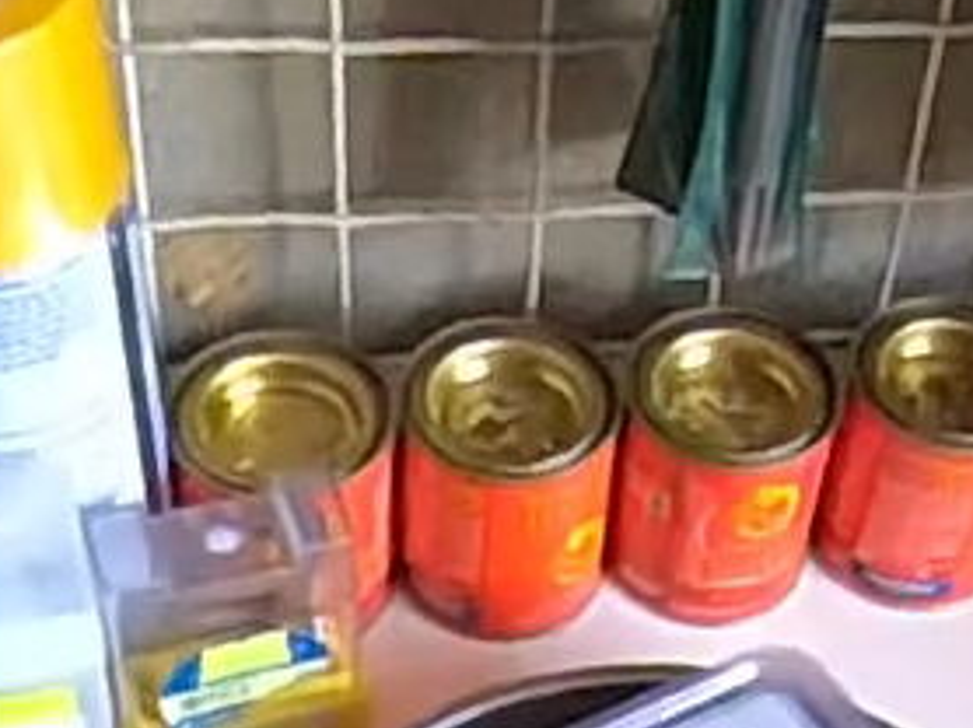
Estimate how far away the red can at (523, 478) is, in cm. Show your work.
Edges: (507, 317), (507, 640)
True size: about 8.4 cm
Apparent size = 640 - 317 = 323 px
Focal length: about 2070 px
Distance = focal length * true size / apparent size = 2070 * 8.4 / 323 = 53.8 cm
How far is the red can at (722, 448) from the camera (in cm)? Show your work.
Edges: (718, 309), (718, 626)
True size: about 8.4 cm
Apparent size = 626 - 309 = 317 px
Distance = focal length * true size / apparent size = 2070 * 8.4 / 317 = 54.9 cm
